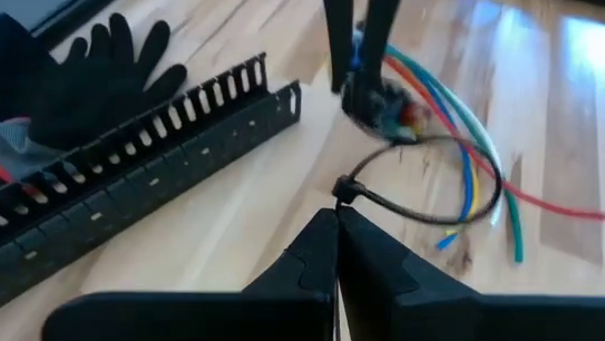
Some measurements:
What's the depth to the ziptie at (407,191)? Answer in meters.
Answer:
0.293 meters
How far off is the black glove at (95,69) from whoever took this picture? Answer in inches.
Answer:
12.7 inches
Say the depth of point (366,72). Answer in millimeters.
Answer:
150 millimeters
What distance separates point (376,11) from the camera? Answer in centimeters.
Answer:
14.0 centimeters
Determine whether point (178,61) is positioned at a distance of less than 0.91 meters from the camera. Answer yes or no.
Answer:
yes
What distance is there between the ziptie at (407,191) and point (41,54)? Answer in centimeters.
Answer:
35.6 centimeters
